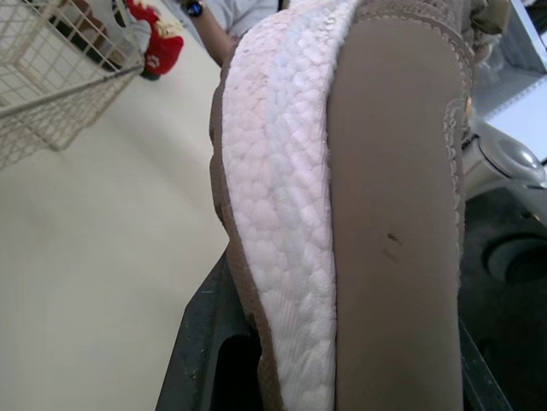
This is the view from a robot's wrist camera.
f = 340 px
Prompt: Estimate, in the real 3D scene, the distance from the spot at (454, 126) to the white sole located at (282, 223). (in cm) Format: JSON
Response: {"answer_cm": 4.2}

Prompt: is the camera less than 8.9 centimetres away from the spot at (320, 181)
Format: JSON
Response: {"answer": true}

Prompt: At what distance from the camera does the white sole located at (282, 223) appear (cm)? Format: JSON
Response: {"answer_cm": 5.9}

